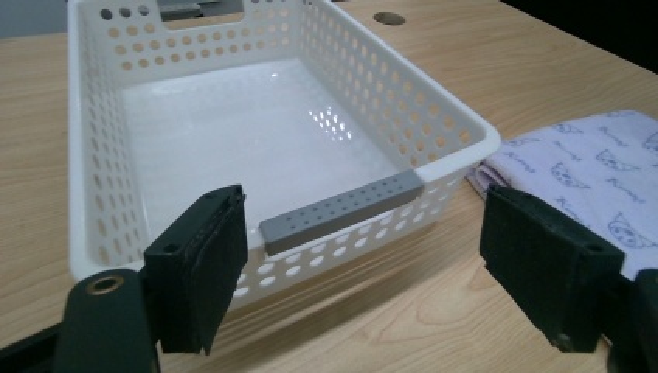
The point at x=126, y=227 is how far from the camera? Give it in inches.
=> Approx. 7.2 inches.
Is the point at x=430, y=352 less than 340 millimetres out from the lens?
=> Yes.
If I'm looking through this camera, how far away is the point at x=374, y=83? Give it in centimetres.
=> Approx. 27.6 centimetres.
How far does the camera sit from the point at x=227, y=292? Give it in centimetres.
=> Approx. 8.3 centimetres.
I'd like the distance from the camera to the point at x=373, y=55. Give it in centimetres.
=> Approx. 26.8 centimetres.
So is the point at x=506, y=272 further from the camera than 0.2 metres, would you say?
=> No.
